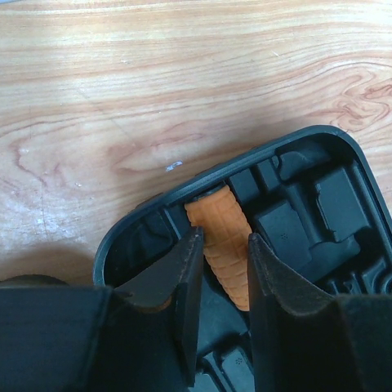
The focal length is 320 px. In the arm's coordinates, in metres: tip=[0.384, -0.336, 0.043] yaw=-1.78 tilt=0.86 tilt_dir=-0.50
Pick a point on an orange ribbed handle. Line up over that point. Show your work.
Orange ribbed handle: at (216, 219)
Where the gripper would land: (225, 238)
Gap right in the image ≈ -0.005 m
Gap up in the image ≈ 0.009 m
Image right, in the arm's axes = (cos(yaw), sin(yaw)) = (cos(-1.78), sin(-1.78)) = (-0.208, -0.978)
Image up, in the arm's axes = (-sin(yaw), cos(yaw)) = (0.978, -0.208)
Move = gap right × image right + gap up × image up = -0.005 × (-0.208, -0.978) + 0.009 × (0.978, -0.208) = (0.010, 0.003) m
Target = tip + move = (0.384, -0.336) + (0.010, 0.003) = (0.394, -0.333) m
Distance to move = √(0.010² + 0.003²) = 0.010 m
Lined up to begin with (within 0.02 m)? 0.010 < 0.02, so yes
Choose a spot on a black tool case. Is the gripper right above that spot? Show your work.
Black tool case: at (380, 214)
Where the gripper would land: (225, 238)
Gap right in the image ≈ 0.092 m
Gap up in the image ≈ 0.010 m
Image right, in the arm's axes = (cos(yaw), sin(yaw)) = (cos(-1.78), sin(-1.78)) = (-0.208, -0.978)
Image up, in the arm's axes = (-sin(yaw), cos(yaw)) = (0.978, -0.208)
Move = gap right × image right + gap up × image up = 0.092 × (-0.208, -0.978) + 0.010 × (0.978, -0.208) = (-0.009, -0.092) m
Target = tip + move = (0.384, -0.336) + (-0.009, -0.092) = (0.375, -0.428) m
Distance to move = √((-0.009)² + (-0.092)²) = 0.092 m
Lined up (within 0.02 m)? 0.092 ≥ 0.02, so no
